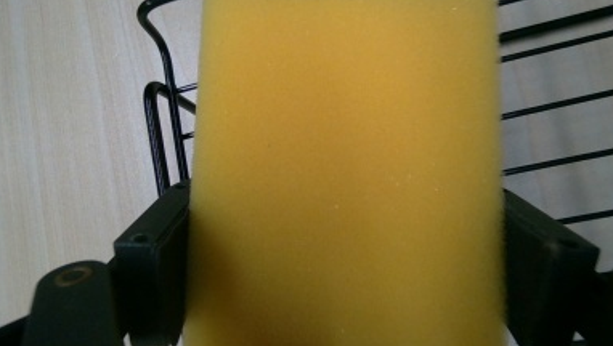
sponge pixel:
(x=345, y=180)
